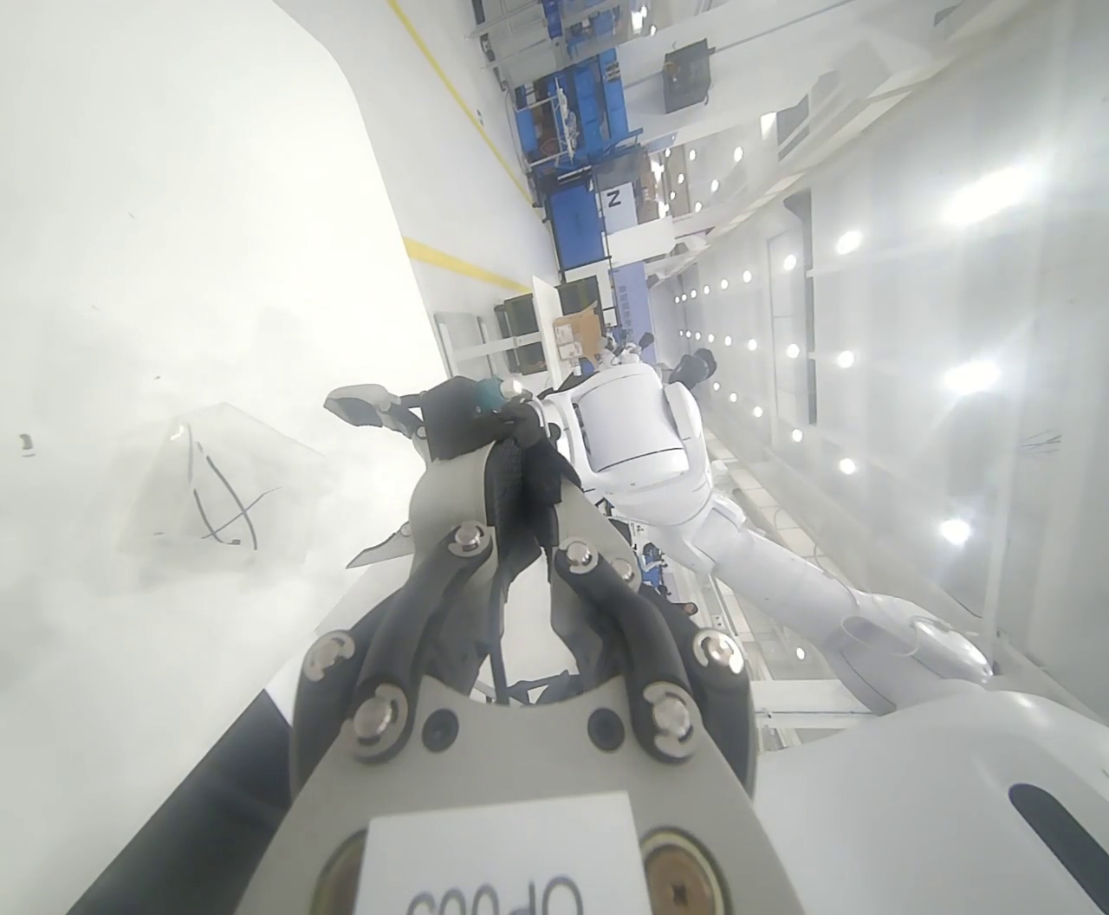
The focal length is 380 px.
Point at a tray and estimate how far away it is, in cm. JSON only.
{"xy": [157, 489], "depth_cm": 25.0}
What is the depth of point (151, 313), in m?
0.262
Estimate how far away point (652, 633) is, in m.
0.073
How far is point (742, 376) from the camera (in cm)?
635.9
